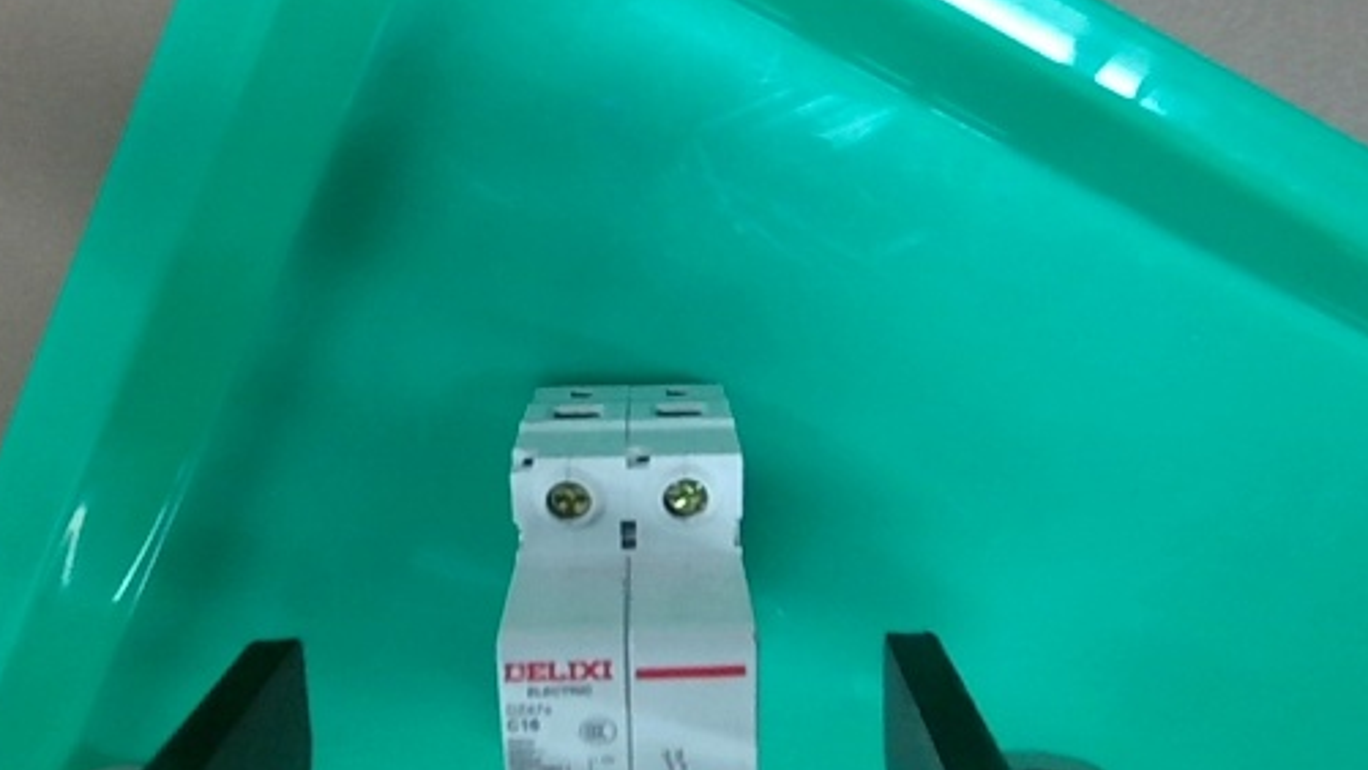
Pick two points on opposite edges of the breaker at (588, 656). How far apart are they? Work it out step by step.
Physical span: about 3.5 cm
Opposite edges: (498, 656), (754, 656)
Span in pixels = 754 - 498 = 256 px
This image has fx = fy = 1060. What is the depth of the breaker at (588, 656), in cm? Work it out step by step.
Distance = focal length * physical span / span in pixels = 1060 * 3.5 / 256 = 14.5 cm
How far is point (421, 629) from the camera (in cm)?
21.0
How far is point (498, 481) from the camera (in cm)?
20.4
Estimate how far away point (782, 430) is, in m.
0.20
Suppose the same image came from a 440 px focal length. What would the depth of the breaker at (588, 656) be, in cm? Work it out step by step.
Distance = focal length * physical span / span in pixels = 440 * 3.5 / 256 = 6.0 cm
